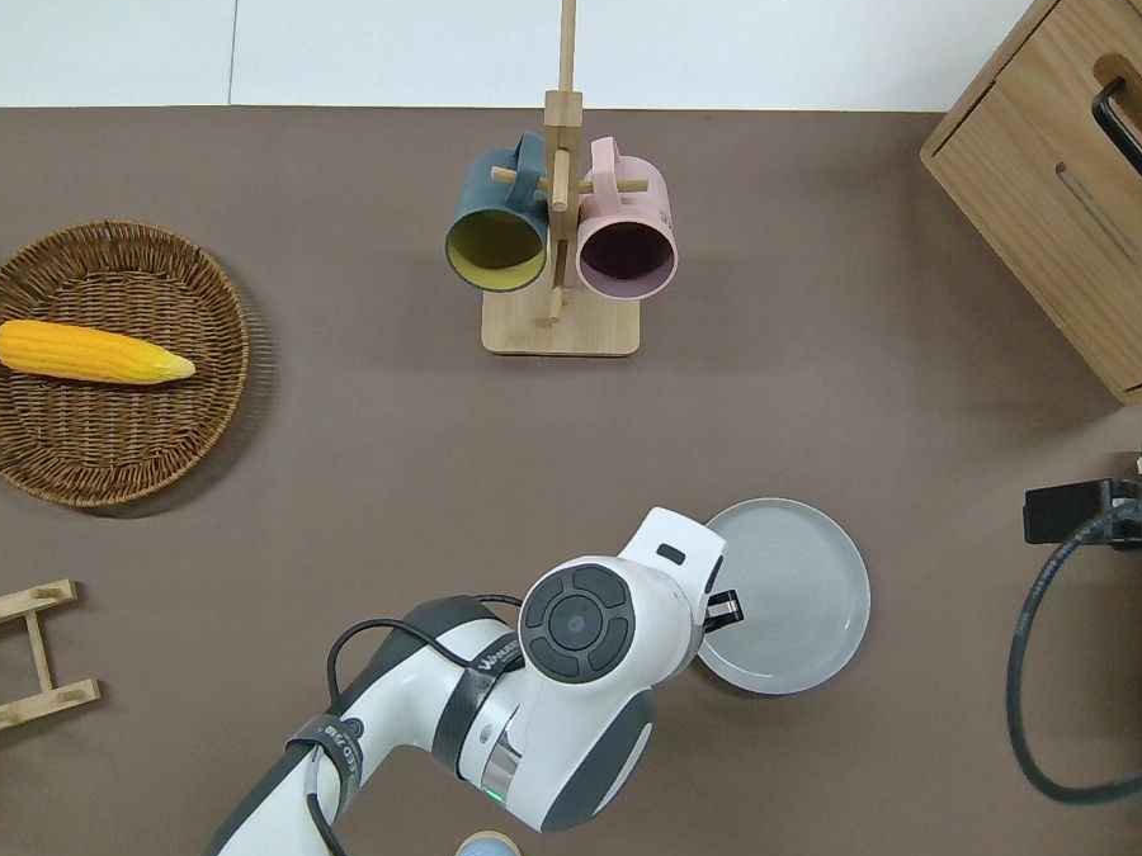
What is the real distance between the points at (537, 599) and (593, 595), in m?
0.034
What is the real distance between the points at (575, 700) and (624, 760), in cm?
6.3
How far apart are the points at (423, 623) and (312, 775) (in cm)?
12.1
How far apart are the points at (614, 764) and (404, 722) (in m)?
0.137
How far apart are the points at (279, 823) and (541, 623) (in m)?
0.170
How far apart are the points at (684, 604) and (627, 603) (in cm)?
11.6
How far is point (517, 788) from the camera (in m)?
0.534
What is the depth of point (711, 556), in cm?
64.8
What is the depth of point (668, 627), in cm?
55.3
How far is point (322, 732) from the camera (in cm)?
51.1
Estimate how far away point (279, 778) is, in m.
0.481
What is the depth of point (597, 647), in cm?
50.2
